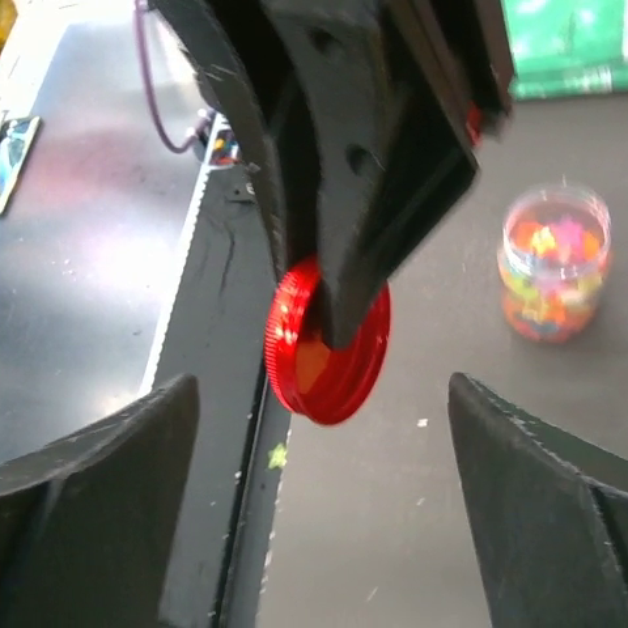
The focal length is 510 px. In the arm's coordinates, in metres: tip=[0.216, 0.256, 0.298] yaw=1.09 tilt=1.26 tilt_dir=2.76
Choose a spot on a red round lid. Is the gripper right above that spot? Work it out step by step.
Red round lid: pixel (319, 382)
Where the gripper would land: (361, 416)
Gap right in the image: about -0.012 m
Gap up in the image: about 0.010 m
Image right, in the arm's axes = (cos(yaw), sin(yaw)) = (cos(1.09), sin(1.09)) = (0.462, 0.887)
Image up, in the arm's axes = (-sin(yaw), cos(yaw)) = (-0.887, 0.462)
Move = gap right * image right + gap up * image up = -0.012 * (0.462, 0.887) + 0.010 * (-0.887, 0.462) = (-0.014, -0.006) m
New position = tip + move = (0.216, 0.256) + (-0.014, -0.006) = (0.202, 0.250) m
Length of the move = sqrt((-0.014)^2 + (-0.006)^2) = 0.015 m
Lined up (within 0.02 m)? 0.015 < 0.02, so yes
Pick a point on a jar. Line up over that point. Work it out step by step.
Jar: pixel (555, 232)
Where the gripper would land: (361, 416)
Gap right in the image: about 0.104 m
Gap up in the image: about 0.153 m
Image right, in the arm's axes = (cos(yaw), sin(yaw)) = (cos(1.09), sin(1.09)) = (0.462, 0.887)
Image up, in the arm's axes = (-sin(yaw), cos(yaw)) = (-0.887, 0.462)
Move = gap right * image right + gap up * image up = 0.104 * (0.462, 0.887) + 0.153 * (-0.887, 0.462) = (-0.088, 0.163) m
New position = tip + move = (0.216, 0.256) + (-0.088, 0.163) = (0.128, 0.419) m
Length of the move = sqrt((-0.088)^2 + 0.163^2) = 0.185 m
Already lined up (within 0.02 m)? 0.185 >= 0.02, so no
